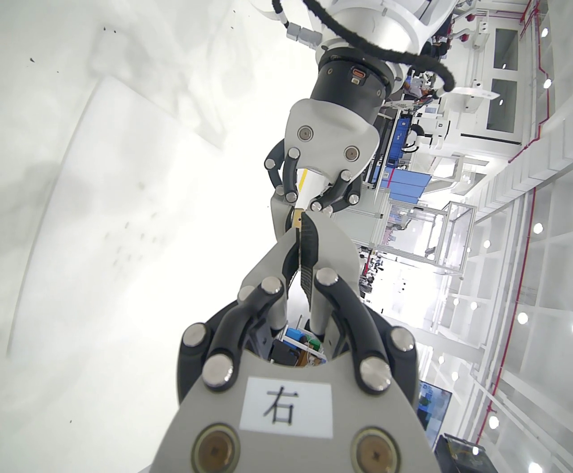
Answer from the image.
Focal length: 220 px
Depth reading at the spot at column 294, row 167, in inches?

7.3 in.

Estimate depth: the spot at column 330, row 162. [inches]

7.1 in.

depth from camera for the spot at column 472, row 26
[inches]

178.1 in.

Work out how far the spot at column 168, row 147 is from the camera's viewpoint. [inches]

10.3 in.

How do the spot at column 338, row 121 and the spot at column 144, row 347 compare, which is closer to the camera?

The spot at column 338, row 121.

